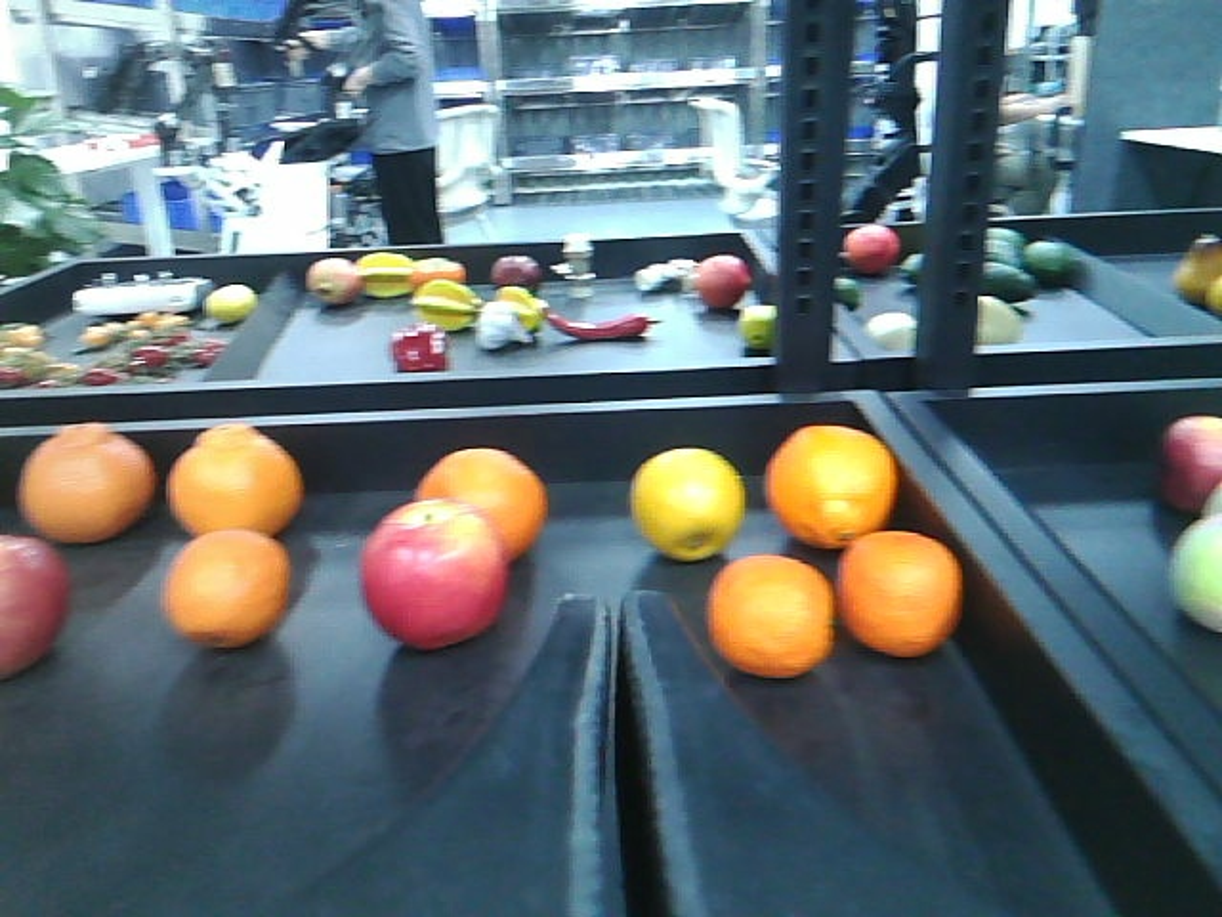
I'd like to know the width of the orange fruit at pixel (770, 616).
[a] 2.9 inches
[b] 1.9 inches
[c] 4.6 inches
a
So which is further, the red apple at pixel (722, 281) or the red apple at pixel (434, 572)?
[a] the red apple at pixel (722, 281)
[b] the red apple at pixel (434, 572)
a
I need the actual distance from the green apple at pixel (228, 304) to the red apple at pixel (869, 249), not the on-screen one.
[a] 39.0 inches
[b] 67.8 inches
a
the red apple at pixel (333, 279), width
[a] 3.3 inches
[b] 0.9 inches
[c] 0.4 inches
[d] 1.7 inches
a
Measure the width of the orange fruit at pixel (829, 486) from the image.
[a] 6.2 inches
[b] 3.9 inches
b
